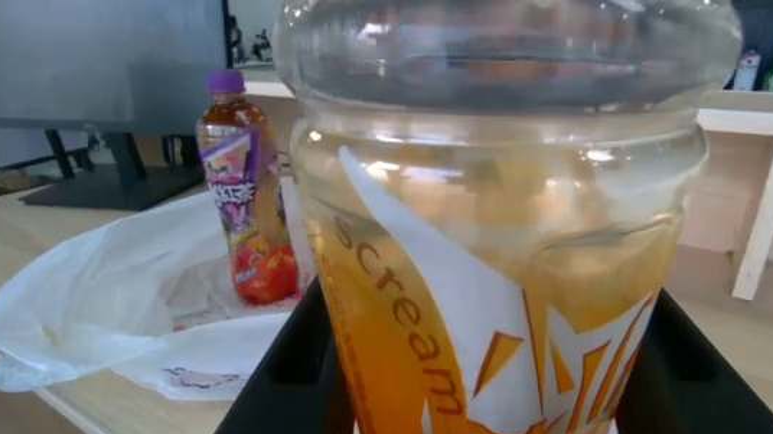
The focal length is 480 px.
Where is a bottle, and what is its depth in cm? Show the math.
Pixel: (235, 134)
Edge pixels: (222, 71), (269, 302)
Size in the image = √((269 − 222)² + (302 − 71)²) = 236 px
True size ≈ 21.2 cm
Depth = focal length × true size / size in the image = 480 × 21.2 / 236 = 43.1 cm
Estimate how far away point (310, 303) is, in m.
0.098
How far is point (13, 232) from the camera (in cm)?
68.7
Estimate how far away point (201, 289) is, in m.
0.486
